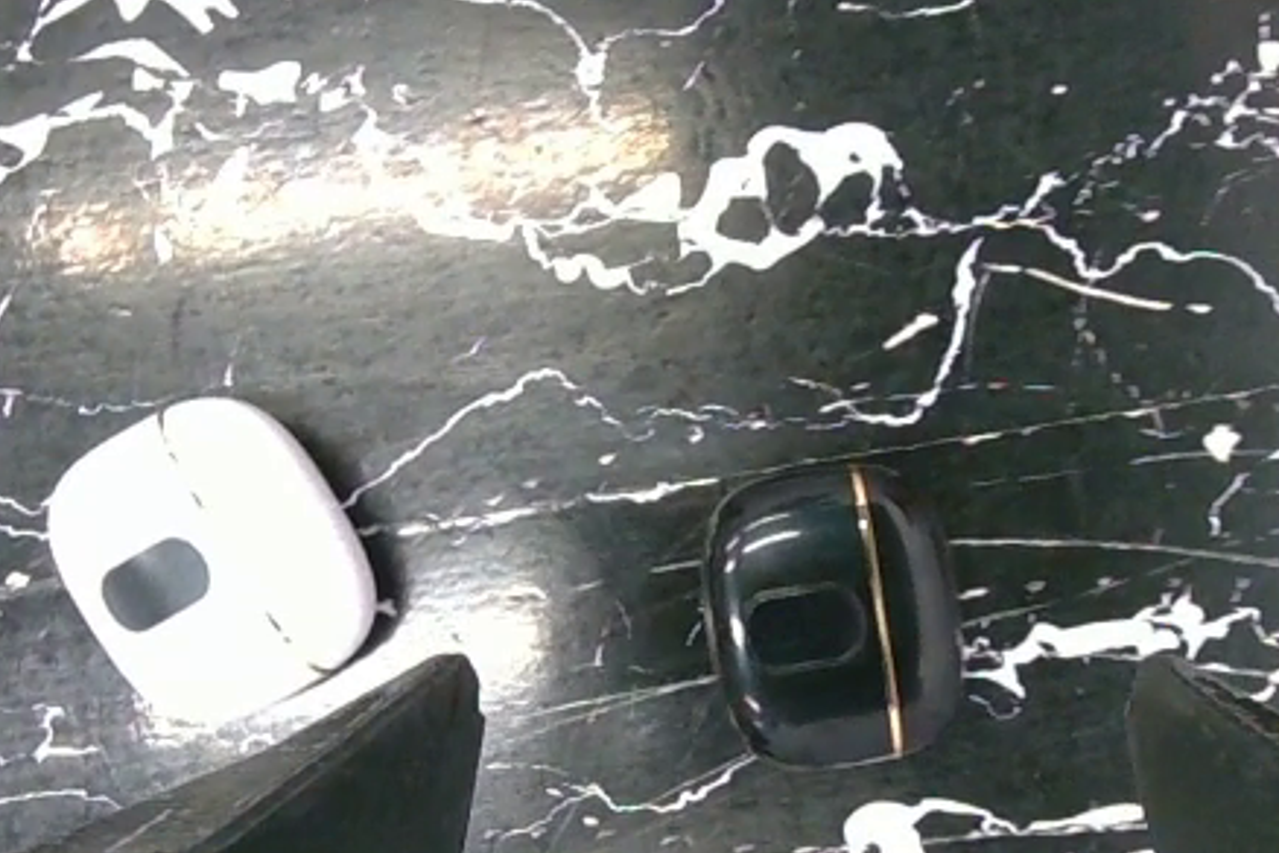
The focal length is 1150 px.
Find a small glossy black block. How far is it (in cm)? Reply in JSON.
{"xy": [833, 606], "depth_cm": 19.7}
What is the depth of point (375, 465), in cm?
21.5
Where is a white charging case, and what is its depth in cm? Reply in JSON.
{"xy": [208, 559], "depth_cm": 19.0}
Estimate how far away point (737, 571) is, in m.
0.20
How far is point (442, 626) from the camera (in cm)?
21.6
